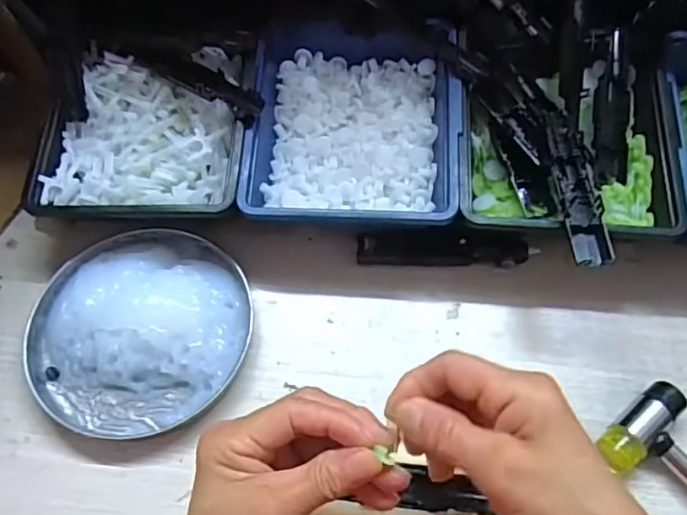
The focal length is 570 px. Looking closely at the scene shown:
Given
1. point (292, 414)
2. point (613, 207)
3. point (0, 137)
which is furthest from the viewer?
point (0, 137)

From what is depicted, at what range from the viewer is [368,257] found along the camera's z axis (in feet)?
1.33

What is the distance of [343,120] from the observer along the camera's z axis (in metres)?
0.44

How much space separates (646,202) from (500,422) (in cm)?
23.2

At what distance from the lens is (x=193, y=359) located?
371mm

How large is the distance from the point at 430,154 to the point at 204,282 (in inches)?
7.09

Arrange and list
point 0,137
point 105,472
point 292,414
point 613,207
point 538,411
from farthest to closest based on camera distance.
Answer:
point 0,137 > point 613,207 > point 105,472 > point 292,414 > point 538,411

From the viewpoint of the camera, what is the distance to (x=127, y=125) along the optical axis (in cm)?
41.9

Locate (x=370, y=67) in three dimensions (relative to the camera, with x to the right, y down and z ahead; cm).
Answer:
(2.0, -14.5, 44.0)

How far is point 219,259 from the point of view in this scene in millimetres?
408

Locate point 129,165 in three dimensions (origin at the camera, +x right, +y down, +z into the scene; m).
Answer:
(-0.154, -0.067, 0.413)

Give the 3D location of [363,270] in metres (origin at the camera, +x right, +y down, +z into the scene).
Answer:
(0.014, 0.009, 0.416)

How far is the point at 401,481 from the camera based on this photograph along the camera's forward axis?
0.26 meters

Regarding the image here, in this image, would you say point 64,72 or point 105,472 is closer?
point 105,472

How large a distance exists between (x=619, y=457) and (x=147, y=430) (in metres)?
0.29

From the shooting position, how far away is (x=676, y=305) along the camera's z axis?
40.7 cm

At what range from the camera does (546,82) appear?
426mm

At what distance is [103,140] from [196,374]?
7.13 inches

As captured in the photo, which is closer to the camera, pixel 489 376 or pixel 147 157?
pixel 489 376

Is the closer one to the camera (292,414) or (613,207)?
(292,414)

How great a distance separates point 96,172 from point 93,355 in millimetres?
128

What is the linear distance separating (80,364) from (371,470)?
22.7 centimetres

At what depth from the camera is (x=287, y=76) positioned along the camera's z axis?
0.44 meters
